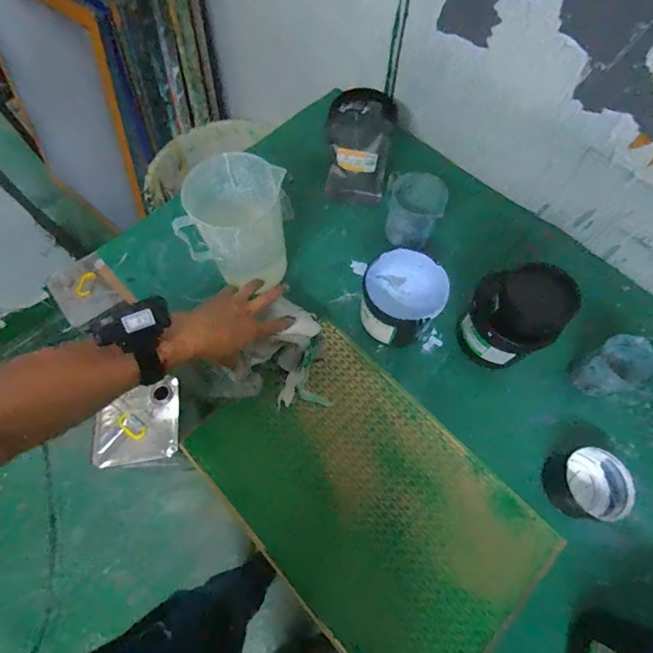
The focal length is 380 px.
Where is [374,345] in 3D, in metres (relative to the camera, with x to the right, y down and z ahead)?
(0.081, 0.033, 0.641)

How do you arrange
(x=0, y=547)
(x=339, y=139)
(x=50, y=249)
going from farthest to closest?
(x=50, y=249) → (x=0, y=547) → (x=339, y=139)

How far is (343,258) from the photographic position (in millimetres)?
716

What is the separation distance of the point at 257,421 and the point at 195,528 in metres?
0.935

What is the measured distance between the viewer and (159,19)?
107.8cm

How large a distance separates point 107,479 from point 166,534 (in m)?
0.276

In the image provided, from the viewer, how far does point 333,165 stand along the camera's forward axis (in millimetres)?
729

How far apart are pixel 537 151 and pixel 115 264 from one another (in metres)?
0.802

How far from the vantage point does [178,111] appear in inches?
50.73

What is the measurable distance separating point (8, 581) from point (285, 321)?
1306 mm

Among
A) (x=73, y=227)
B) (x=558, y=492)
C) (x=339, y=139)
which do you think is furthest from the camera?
(x=73, y=227)

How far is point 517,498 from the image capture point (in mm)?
545

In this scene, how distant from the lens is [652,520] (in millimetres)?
530

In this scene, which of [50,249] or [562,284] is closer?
[562,284]

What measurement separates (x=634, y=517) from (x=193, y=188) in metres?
0.791

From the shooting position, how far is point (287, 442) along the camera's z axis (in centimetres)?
57.8

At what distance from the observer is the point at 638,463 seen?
0.566 meters

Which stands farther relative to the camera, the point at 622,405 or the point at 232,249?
the point at 622,405

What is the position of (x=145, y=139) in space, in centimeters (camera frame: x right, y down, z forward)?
(-63.3, -65.4, 131.7)

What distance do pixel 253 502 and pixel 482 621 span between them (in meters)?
0.334

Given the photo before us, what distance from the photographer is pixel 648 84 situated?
50.5 cm

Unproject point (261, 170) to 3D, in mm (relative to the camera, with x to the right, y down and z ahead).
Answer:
(-93, -221, 535)

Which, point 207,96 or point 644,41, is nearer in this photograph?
point 644,41
